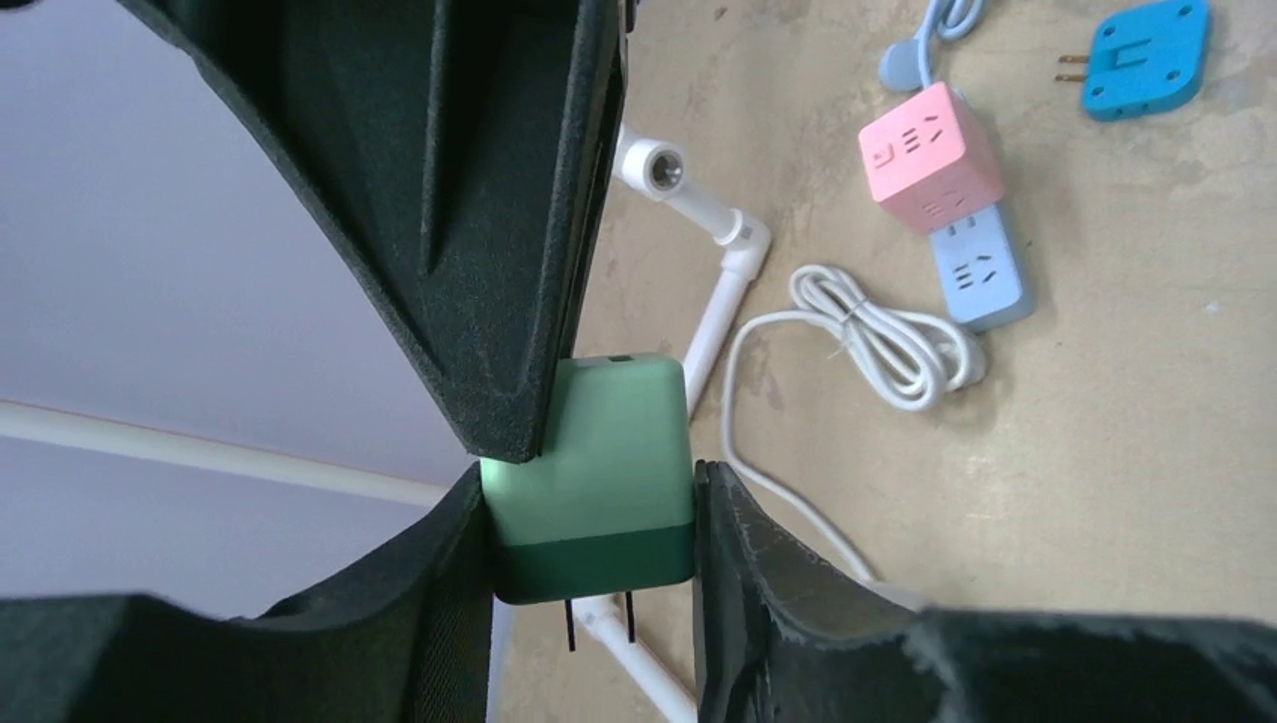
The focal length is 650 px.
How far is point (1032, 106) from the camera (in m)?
0.431
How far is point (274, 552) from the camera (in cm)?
60.7
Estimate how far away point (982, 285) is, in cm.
39.5
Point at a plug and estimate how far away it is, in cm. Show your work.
Pixel: (991, 300)
Opposite edges: (958, 221), (999, 326)
Size in pixels = √((999 − 958)² + (326 − 221)²) = 113 px
True size ≈ 7.3 cm
Distance from the camera = focal length × true size ÷ size in pixels = 650 × 7.3 ÷ 113 = 42.0 cm
